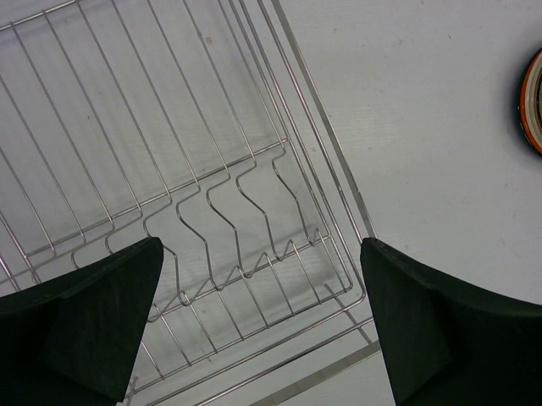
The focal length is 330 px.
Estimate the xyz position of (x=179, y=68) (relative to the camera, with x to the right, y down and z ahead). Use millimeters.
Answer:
(-92, -136, 323)

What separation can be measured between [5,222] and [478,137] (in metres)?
0.50

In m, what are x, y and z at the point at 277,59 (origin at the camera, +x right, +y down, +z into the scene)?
(0.004, -0.150, 0.335)

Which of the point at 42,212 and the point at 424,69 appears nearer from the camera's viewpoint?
the point at 42,212

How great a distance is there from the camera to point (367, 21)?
343 mm

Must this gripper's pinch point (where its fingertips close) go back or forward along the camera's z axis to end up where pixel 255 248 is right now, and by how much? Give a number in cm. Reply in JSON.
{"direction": "forward", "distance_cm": 20.0}

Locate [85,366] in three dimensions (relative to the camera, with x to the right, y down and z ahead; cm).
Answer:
(-5.2, 4.4, 9.0)

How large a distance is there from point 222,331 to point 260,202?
5.68 inches

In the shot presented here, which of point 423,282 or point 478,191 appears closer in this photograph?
point 423,282

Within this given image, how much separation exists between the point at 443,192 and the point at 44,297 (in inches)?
15.18

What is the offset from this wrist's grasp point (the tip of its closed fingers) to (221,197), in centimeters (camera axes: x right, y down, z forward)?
(-4.7, -2.7, 19.1)

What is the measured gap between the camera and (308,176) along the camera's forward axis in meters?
0.35

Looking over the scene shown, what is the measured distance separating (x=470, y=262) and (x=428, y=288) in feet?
1.18

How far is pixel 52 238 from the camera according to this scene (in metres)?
0.32

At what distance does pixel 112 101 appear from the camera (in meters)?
0.32

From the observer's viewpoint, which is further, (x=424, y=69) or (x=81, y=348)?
(x=424, y=69)

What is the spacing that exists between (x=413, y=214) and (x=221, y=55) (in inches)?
10.48

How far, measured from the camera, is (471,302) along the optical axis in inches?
2.89

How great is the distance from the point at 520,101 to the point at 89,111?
1.474 feet

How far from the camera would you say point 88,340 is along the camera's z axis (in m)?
0.09

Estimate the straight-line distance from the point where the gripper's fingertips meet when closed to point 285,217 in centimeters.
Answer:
20.3

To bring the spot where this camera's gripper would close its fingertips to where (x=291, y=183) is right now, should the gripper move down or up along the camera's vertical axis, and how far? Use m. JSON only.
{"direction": "up", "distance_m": 0.041}

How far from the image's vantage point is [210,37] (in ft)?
1.06

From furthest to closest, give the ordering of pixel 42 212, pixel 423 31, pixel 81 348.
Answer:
pixel 423 31 → pixel 42 212 → pixel 81 348

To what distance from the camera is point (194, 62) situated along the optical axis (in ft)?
1.06

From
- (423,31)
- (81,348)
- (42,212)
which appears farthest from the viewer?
(423,31)

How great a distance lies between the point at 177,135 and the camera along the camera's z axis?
12.93 inches
